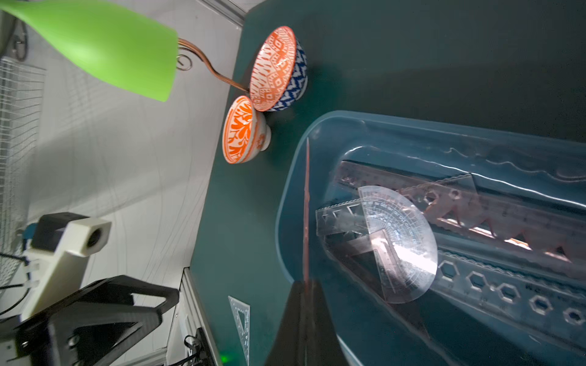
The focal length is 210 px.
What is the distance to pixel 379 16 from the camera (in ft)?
0.83

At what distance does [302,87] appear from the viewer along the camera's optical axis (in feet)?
0.98

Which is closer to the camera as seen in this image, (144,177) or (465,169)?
(465,169)

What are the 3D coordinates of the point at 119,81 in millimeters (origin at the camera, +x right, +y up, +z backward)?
(-188, 97, -216)

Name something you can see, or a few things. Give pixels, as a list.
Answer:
- smoky triangular set square (307,206)
- clear protractor (399,244)

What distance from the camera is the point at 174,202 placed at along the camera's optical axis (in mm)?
583

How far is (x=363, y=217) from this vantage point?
0.21 metres

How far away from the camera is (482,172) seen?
0.504 feet

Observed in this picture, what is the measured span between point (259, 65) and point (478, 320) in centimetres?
38.7

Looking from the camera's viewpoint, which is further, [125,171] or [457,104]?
[125,171]

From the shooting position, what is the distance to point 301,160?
0.23 metres

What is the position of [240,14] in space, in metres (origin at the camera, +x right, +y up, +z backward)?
(-0.149, 0.400, -0.533)

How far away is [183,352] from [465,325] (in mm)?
618

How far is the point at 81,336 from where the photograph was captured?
17.7cm

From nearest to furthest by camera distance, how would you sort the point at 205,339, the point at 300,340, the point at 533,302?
the point at 300,340, the point at 533,302, the point at 205,339

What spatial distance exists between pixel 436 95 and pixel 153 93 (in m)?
0.30

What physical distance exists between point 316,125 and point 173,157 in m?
0.49

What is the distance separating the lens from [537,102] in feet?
0.48
